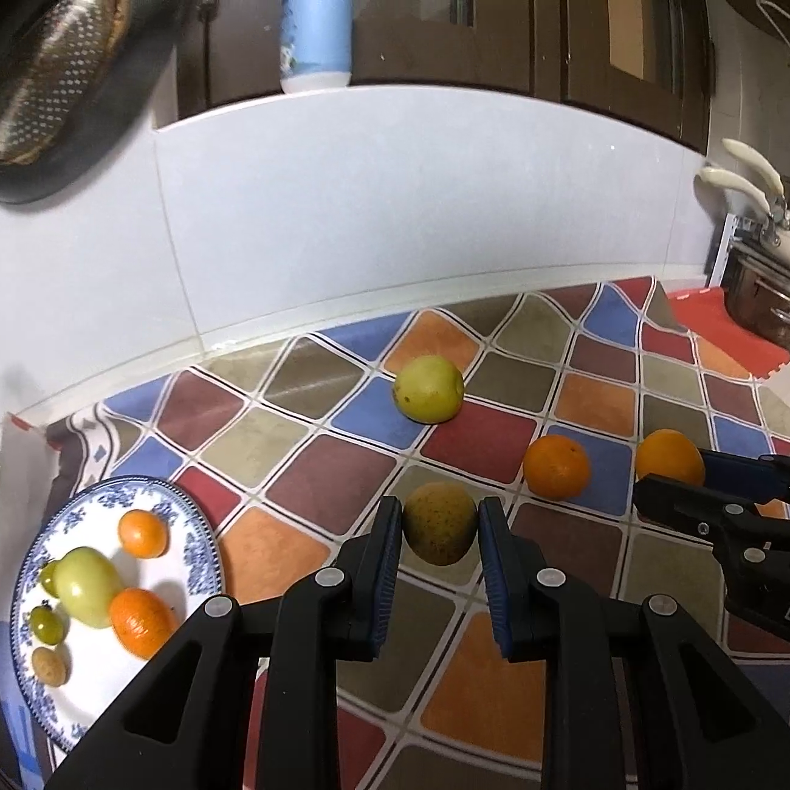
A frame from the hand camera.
**Reading the picture as a north-up map, is the speckled brown-yellow fruit at (441, 523) further north than the green apple at (430, 389)?**
No

**A gripper starting at the camera moves straight at a fixed speed. Which of the speckled brown-yellow fruit at (441, 523) or the green apple at (430, 389) takes more time to reach?**
The green apple

**Does the left half of the photo contain less or more of the blue-patterned plate at (198, 535) than the right half?**
More

**If someone wrongly assumed the green apple at (430, 389) and the speckled brown-yellow fruit at (441, 523) were equally far from the camera, would they underestimate or overestimate how big the green apple at (430, 389) is compared with the speckled brown-yellow fruit at (441, 523)?**
Underestimate

